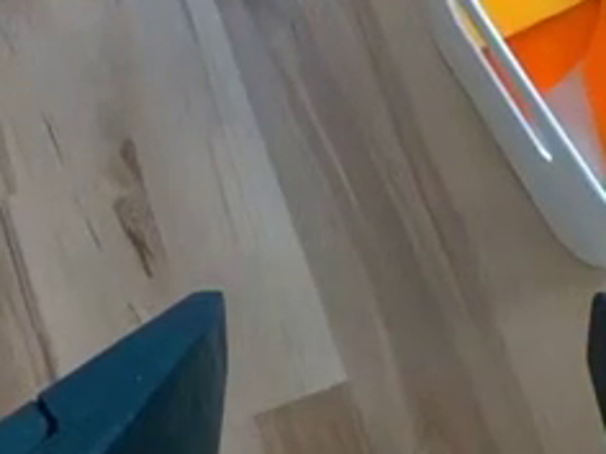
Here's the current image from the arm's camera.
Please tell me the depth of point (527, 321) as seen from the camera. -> 265 mm
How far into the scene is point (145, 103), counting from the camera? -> 301 mm
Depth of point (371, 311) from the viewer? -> 273 mm
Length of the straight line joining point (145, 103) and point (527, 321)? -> 153 mm
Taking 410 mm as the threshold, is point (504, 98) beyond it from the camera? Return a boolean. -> False
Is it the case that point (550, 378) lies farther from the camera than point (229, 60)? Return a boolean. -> False
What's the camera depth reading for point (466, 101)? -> 286 mm
